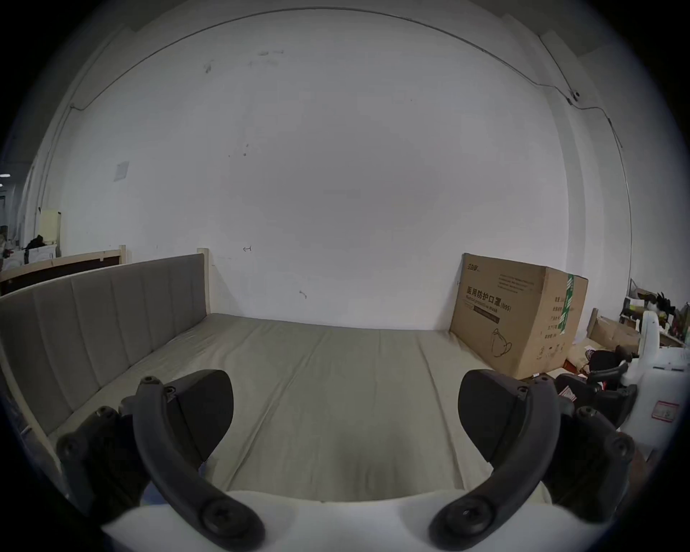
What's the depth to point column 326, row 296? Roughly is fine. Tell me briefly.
Depth: 110 cm.
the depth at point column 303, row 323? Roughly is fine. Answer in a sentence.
It's about 112 cm away.
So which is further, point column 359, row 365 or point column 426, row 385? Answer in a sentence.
The more distant is point column 359, row 365.
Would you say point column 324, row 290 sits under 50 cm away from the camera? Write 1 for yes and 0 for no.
0
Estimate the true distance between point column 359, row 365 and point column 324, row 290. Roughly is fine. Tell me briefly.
Looks like 47 cm.
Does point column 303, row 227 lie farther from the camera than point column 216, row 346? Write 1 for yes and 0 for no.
1
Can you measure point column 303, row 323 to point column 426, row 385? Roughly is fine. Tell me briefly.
Best guess: 73 cm.
